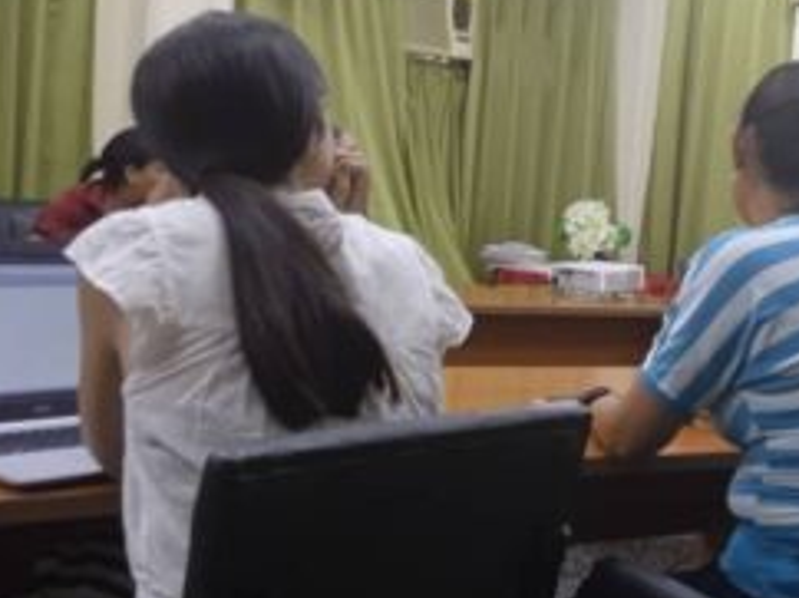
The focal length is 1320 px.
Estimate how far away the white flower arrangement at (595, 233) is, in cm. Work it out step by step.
Edge pixels: (560, 230), (631, 230)
Physical size ~ 27.7 cm
Apparent size = 631 - 560 = 71 px
Distance from the camera = focal length * physical size / apparent size = 1320 * 27.7 / 71 = 515.0 cm
